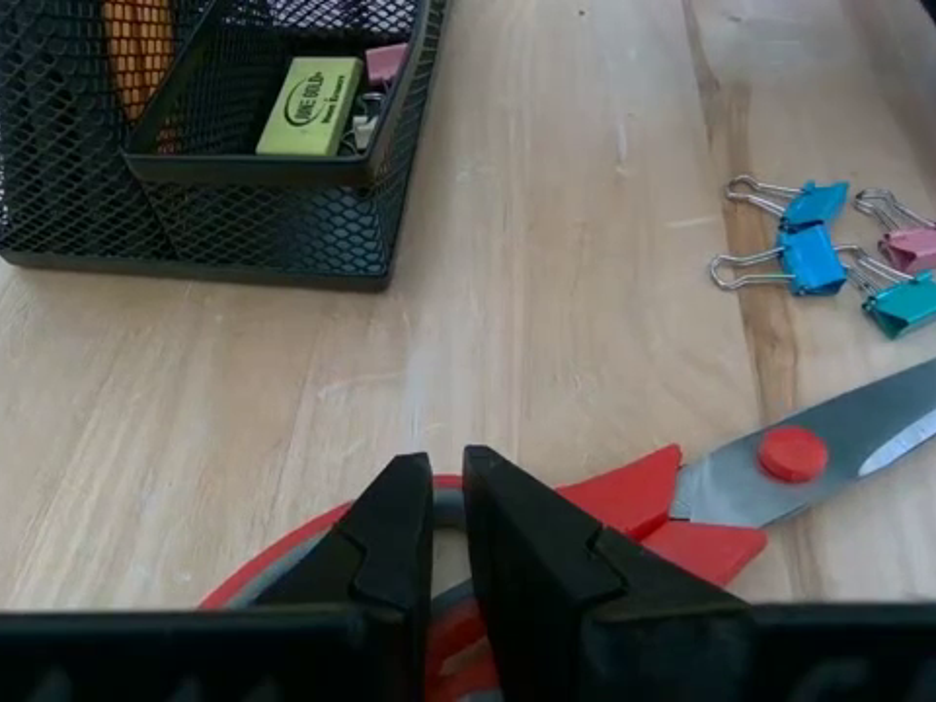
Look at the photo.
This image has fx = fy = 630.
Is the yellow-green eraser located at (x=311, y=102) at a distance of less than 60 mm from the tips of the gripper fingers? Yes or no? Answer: no
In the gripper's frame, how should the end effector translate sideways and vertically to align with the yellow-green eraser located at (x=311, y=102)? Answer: 32 mm left, then 63 mm up
